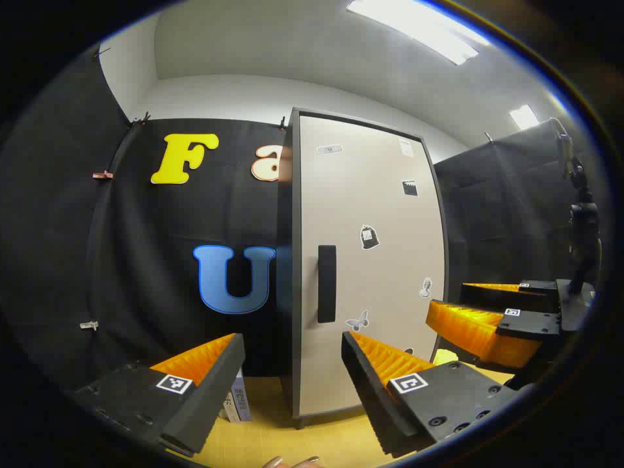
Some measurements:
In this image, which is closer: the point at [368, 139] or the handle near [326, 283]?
handle near [326, 283]
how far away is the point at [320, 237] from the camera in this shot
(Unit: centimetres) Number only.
39.8
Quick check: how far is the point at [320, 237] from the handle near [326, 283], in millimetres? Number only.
100
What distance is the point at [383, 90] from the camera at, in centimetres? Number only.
148.1
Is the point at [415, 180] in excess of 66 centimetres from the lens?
no
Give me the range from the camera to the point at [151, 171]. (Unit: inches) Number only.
27.0
